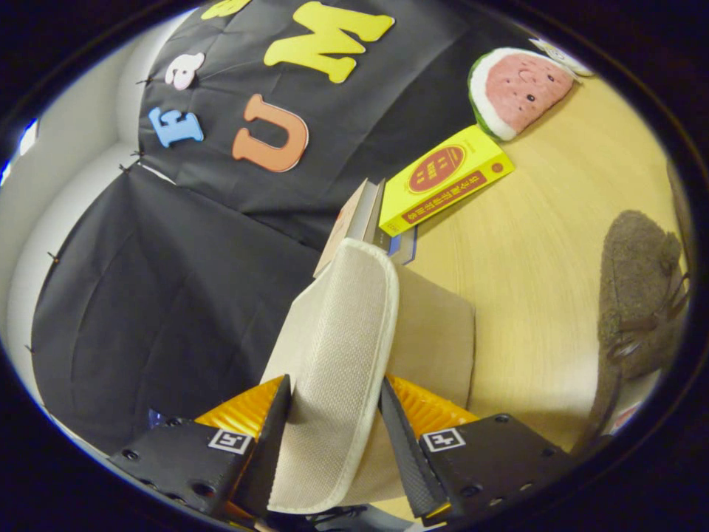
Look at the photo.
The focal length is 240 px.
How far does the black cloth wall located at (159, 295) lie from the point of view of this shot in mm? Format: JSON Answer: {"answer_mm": 741}
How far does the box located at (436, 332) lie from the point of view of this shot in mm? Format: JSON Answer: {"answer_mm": 183}
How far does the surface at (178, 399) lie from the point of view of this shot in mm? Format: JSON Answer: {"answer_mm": 592}
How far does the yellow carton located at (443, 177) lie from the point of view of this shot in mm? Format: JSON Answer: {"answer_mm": 357}
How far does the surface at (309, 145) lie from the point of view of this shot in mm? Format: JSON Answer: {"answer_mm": 724}
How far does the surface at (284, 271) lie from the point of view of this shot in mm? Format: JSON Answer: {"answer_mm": 1002}
